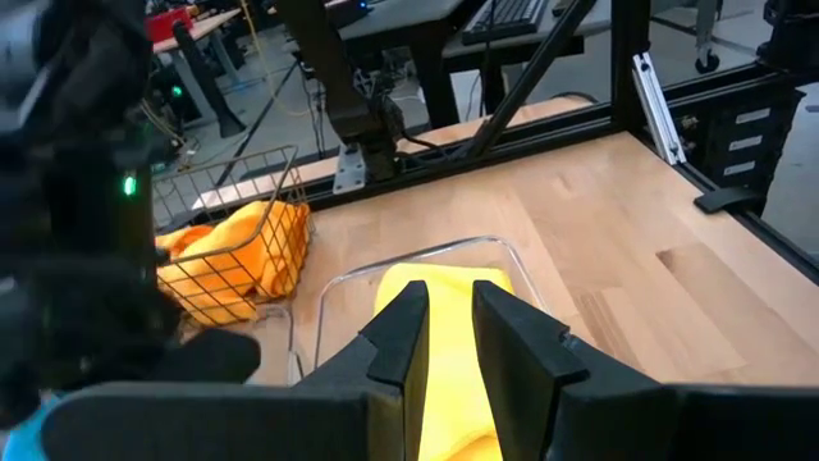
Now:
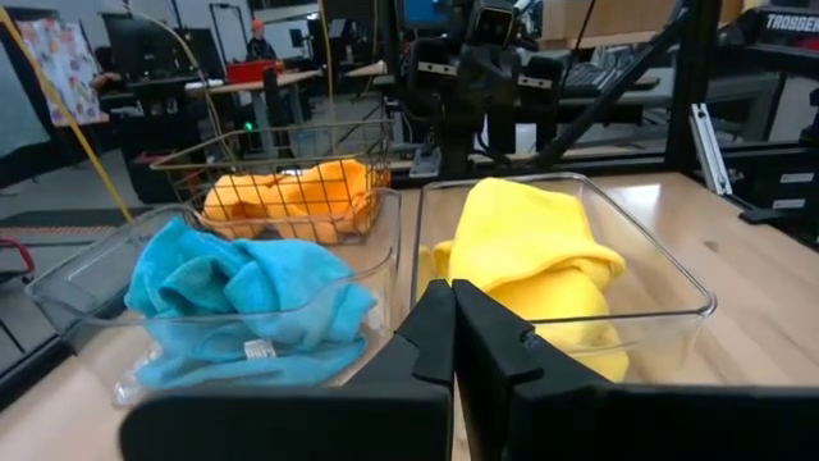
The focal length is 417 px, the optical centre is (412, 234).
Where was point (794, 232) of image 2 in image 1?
[753, 217]
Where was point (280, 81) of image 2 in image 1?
[196, 33]
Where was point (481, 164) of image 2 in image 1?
[415, 156]
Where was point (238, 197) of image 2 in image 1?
hidden
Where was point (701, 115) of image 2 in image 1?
[645, 68]
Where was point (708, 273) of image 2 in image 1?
[663, 308]
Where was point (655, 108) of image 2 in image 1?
[596, 34]
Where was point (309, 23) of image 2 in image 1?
out of view
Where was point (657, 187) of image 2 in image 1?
[606, 160]
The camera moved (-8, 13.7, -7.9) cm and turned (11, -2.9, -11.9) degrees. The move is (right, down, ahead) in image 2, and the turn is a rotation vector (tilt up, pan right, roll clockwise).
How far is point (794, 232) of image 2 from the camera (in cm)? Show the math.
In image 1: (753, 217)
Lens distortion: small
With the camera's turn undone = (753, 217) rotated by (-11, 2.9, 11.9) degrees = (787, 377)
Disparity in y = 377 - 232 = 145 px
Pixels from centre = 377 - 234 = 143 px
Depth = (focal length · move down - pixels from centre · move ahead) / disparity = (417 · 13.7 - 143 · (-7.9)) / 145 = (5712.9 - (-1129.7)) / 145 = 6842.6 / 145 = 47.2 cm
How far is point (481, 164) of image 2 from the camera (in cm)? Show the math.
In image 1: (415, 156)
Lens distortion: small
With the camera's turn undone = (415, 156) rotated by (-11, 2.9, 11.9) degrees = (443, 241)
Disparity in y = 241 - 164 = 77 px
Pixels from centre = 241 - 234 = 7 px
Depth = (focal length · move down - pixels from centre · move ahead) / disparity = (417 · 13.7 - 7 · (-7.9)) / 77 = (5712.9 - (-55.3)) / 77 = 5768.2 / 77 = 74.9 cm
